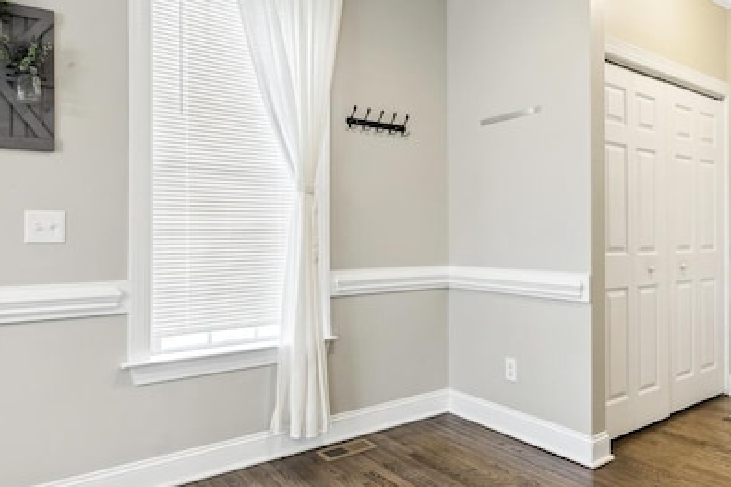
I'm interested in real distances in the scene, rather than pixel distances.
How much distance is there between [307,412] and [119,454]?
0.82 m

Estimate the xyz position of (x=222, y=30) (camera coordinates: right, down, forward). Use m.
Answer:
(-0.68, -1.05, 2.75)

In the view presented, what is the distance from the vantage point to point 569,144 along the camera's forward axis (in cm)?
262

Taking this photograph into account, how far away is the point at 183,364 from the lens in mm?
2650

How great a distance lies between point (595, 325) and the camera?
101 inches

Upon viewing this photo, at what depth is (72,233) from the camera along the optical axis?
2439mm

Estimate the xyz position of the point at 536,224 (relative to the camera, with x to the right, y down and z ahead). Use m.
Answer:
(0.95, -0.11, 2.84)

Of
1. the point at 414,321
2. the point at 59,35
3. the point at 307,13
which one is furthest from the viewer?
the point at 414,321

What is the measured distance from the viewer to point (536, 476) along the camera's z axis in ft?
8.11

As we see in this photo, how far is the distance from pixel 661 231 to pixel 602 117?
927 millimetres

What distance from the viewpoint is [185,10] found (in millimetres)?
2671

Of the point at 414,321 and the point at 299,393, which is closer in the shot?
the point at 299,393

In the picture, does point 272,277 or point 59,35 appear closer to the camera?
point 59,35

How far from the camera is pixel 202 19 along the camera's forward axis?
8.89 ft

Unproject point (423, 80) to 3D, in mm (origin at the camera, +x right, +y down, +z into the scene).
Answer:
(384, -1041, 3361)

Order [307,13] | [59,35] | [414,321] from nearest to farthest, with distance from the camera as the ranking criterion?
1. [59,35]
2. [307,13]
3. [414,321]

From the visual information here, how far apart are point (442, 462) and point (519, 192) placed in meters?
1.49

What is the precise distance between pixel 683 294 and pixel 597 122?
1430 mm

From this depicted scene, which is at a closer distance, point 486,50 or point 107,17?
point 107,17

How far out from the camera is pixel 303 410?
111 inches

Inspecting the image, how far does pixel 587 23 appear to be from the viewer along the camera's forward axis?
2.51m

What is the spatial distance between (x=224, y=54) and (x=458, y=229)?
1.66m

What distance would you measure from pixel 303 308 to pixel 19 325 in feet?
3.72
